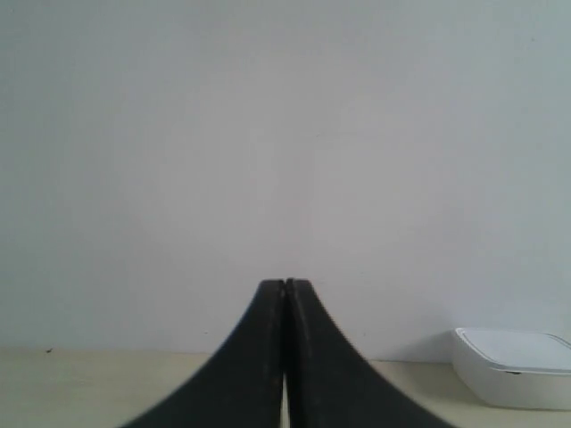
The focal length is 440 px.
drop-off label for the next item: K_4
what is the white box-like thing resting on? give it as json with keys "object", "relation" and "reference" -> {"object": "white box-like thing", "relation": "on", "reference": "light wood-coloured surface"}
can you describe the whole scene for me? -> a mostly bare, light wood-coloured surface sits in front of a plain pale grey wall. a white box-like object with rounded corners is on the right, and a dark pointed shape, probably part of the gripper, sticks up from the bottom middle.
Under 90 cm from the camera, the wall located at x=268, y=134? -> yes
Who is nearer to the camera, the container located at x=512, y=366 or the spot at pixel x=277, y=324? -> spot at pixel x=277, y=324
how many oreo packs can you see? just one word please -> zero
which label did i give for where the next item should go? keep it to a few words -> label K_4
